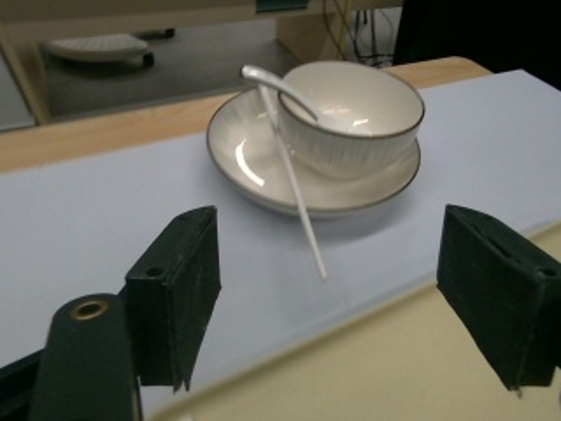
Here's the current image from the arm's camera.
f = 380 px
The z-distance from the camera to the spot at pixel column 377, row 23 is 170.0cm.
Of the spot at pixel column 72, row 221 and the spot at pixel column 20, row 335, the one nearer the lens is the spot at pixel column 20, row 335.
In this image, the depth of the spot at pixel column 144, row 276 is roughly 6.8cm.
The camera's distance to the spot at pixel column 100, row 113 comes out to 145.4cm.
